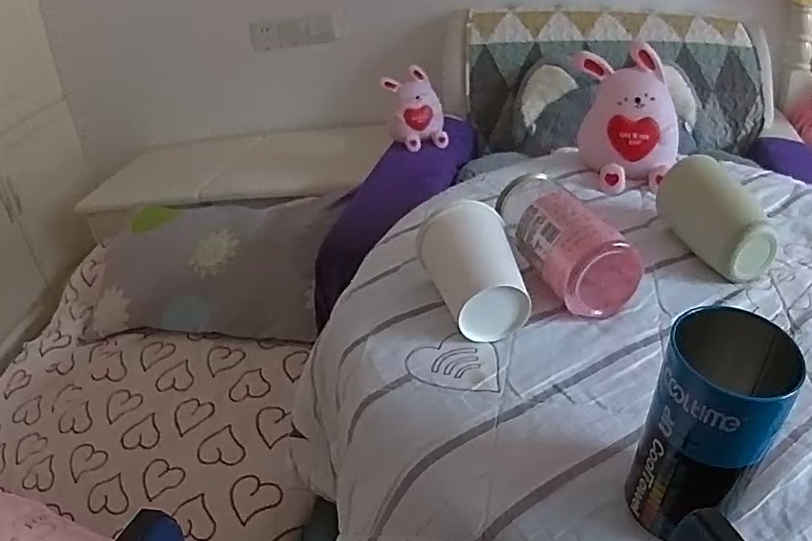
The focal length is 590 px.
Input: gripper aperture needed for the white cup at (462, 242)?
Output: ~5.9 centimetres
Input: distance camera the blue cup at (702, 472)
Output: ~24.5 centimetres
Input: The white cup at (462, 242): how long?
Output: ~10.9 centimetres
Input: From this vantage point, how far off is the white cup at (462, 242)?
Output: ~42.3 centimetres
